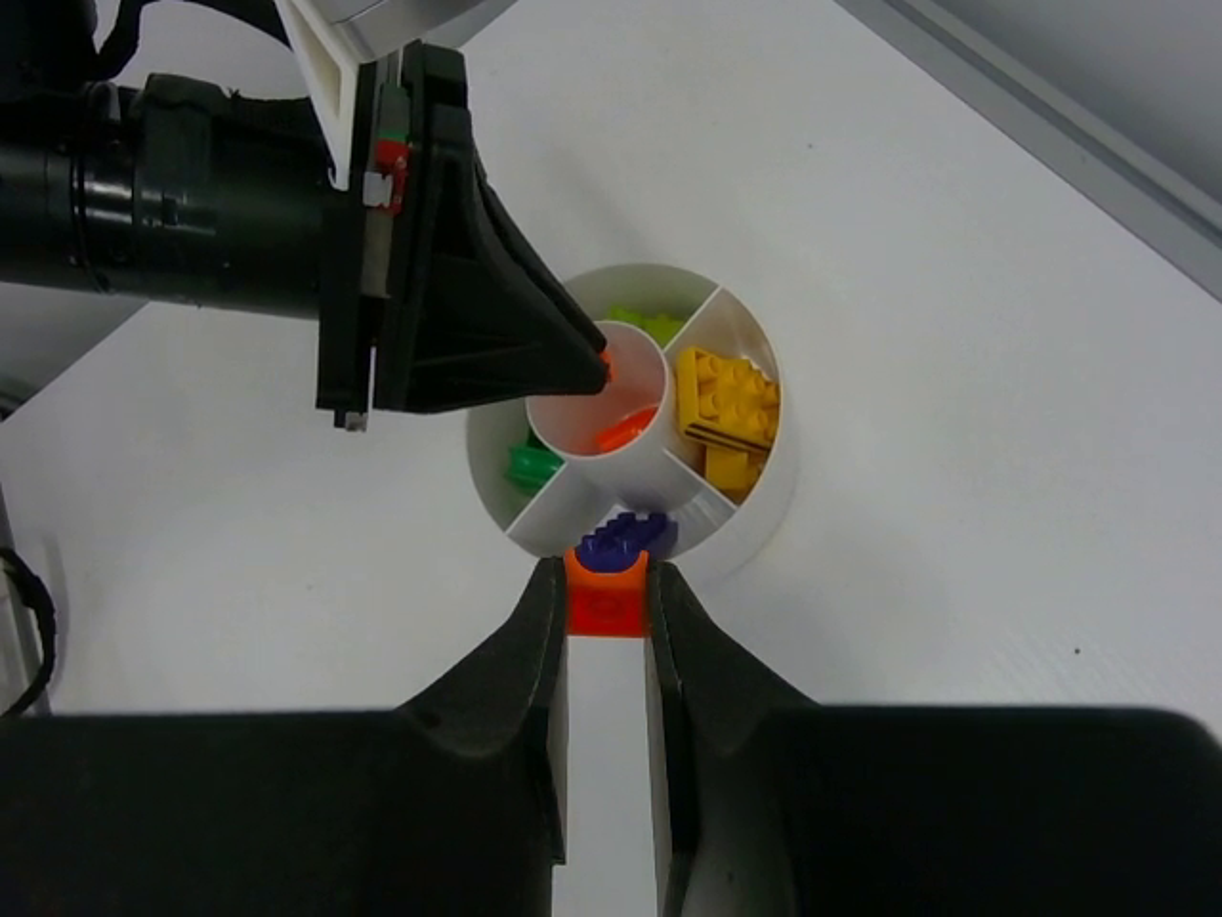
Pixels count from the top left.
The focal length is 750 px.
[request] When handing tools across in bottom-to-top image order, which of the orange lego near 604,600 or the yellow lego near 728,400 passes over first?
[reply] The orange lego
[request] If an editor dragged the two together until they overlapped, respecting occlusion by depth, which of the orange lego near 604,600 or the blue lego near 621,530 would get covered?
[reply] The blue lego
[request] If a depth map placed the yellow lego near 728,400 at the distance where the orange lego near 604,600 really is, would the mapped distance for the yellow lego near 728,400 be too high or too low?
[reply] Too low
